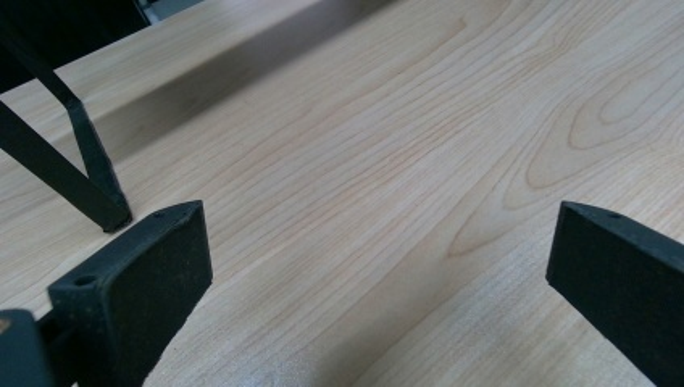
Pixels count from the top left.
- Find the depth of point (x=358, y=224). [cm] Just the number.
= 16.9
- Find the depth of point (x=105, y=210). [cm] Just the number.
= 18.6
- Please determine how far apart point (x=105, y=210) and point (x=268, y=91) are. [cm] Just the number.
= 13.9
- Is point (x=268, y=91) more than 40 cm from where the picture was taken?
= no
